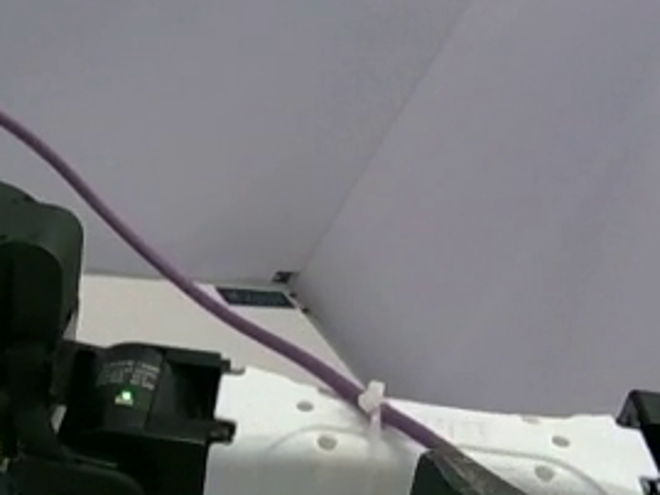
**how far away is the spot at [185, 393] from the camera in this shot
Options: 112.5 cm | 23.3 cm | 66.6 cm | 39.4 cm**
39.4 cm

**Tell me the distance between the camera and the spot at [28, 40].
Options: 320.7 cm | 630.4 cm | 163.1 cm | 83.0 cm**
83.0 cm

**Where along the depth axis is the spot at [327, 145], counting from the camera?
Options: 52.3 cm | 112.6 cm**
112.6 cm

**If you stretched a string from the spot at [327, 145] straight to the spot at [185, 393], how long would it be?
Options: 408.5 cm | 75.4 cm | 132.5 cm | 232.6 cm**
75.4 cm

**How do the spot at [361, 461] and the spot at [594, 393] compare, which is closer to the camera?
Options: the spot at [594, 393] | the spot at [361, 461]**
the spot at [361, 461]

